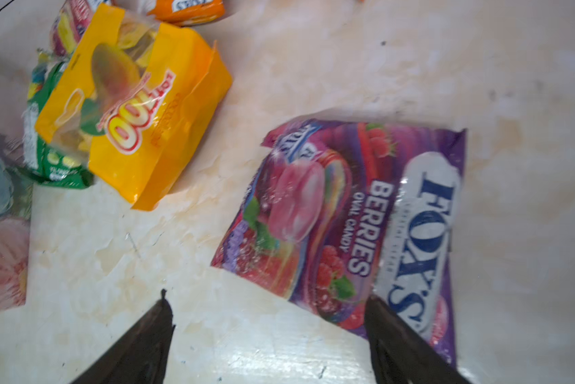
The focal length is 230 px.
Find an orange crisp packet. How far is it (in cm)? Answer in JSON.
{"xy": [144, 84], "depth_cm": 17.9}
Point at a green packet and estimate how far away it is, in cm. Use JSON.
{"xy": [50, 168], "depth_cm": 26.6}
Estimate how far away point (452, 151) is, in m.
0.131
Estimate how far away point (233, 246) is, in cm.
16.4
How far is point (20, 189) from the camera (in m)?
0.303
